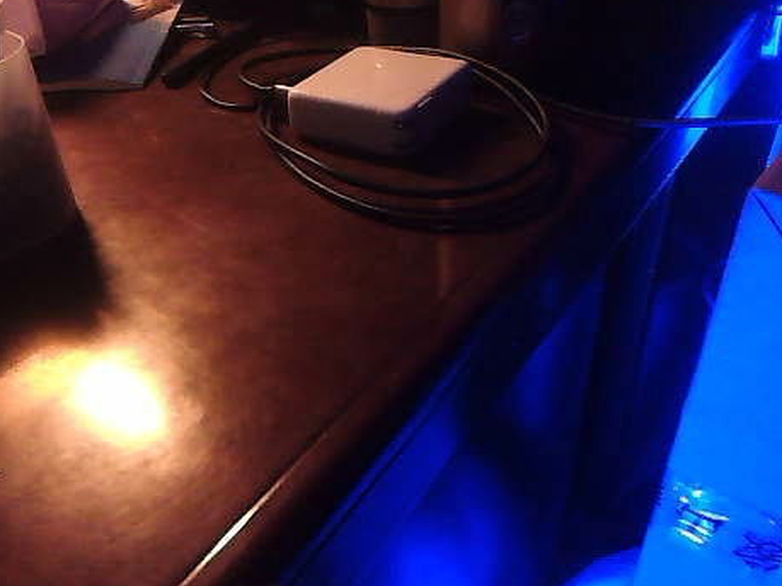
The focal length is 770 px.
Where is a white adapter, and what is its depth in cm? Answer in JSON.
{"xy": [379, 101], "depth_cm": 40.5}
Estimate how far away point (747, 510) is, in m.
0.373
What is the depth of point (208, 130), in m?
0.458
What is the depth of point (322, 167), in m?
0.392
